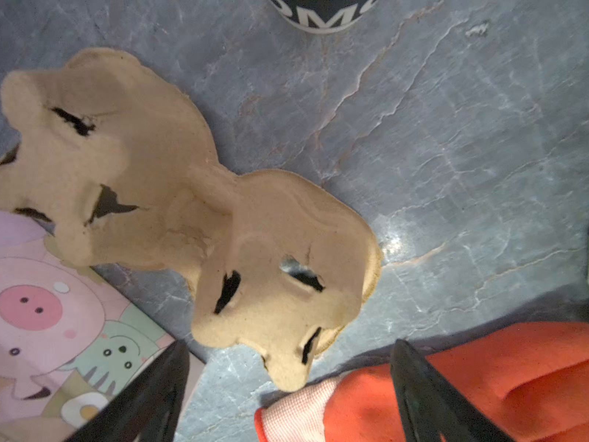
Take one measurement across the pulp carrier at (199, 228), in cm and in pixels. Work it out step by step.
Real span ≈ 16.9 cm
Endpoints: (0, 89), (343, 329)
Apparent span = √((343 - 0)² + (329 - 89)²) = 419 px
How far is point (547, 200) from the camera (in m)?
0.13
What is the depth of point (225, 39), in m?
0.13
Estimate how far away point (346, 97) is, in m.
0.13
